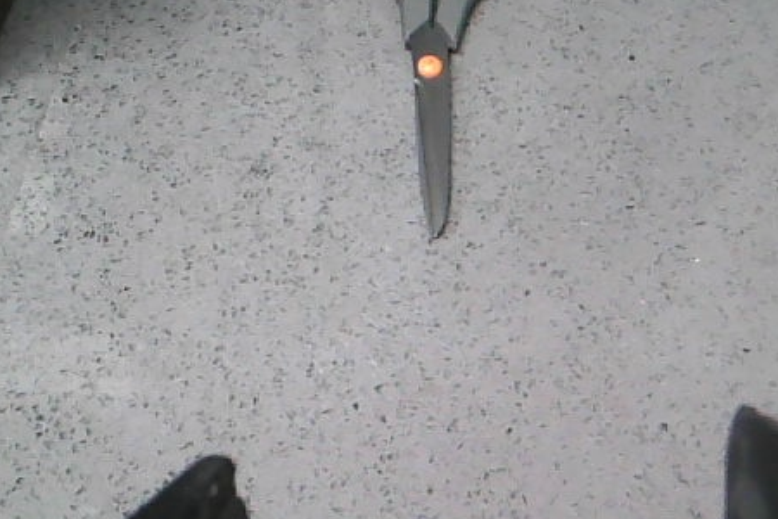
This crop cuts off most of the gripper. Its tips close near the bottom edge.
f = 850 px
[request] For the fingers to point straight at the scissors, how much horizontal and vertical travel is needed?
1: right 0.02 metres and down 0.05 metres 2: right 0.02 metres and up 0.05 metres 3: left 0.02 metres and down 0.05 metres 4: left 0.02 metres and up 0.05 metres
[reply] 4
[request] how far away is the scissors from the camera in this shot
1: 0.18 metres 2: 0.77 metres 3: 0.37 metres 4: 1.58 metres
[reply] 3
